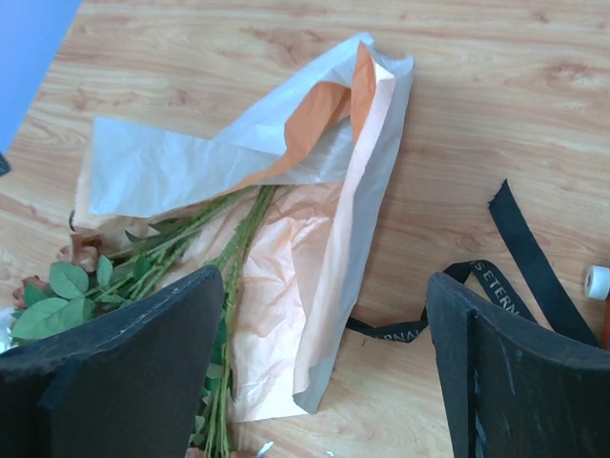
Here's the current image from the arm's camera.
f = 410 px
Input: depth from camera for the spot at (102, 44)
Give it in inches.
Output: The spot at (102, 44) sits about 25.8 inches away.
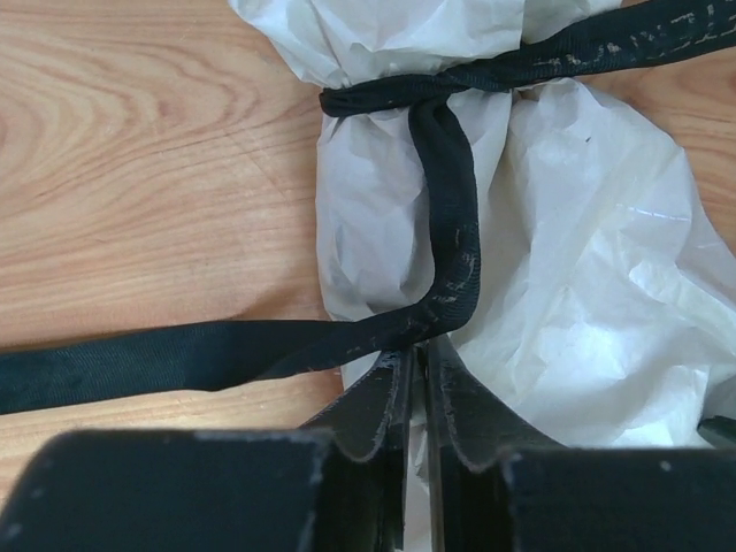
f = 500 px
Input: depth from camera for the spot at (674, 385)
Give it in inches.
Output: The spot at (674, 385) sits about 5.6 inches away.
